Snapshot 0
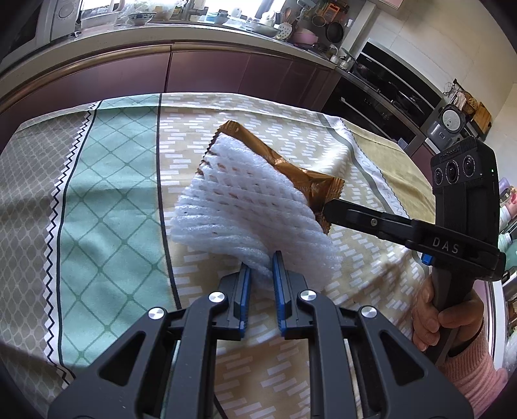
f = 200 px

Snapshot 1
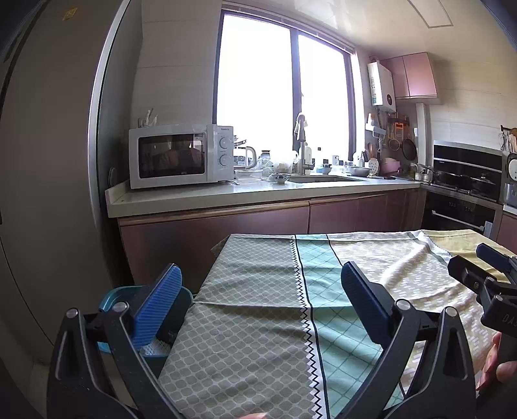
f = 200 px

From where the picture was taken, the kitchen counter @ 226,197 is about 644 mm away.
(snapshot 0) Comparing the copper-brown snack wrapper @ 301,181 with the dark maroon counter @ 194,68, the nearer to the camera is the copper-brown snack wrapper.
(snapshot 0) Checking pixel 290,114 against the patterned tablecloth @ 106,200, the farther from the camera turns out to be pixel 290,114.
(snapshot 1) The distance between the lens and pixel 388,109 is 1671 mm.
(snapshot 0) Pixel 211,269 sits 118 mm from the camera.
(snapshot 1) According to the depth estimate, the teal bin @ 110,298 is 287 mm from the camera.
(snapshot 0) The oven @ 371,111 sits 1270 mm from the camera.
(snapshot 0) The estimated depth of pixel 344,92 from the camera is 1307 mm.
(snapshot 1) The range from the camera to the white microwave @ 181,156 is 730 mm.
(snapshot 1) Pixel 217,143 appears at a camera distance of 784 mm.
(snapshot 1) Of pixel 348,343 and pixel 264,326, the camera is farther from pixel 264,326.
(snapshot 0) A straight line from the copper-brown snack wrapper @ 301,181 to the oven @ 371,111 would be 1613 mm long.
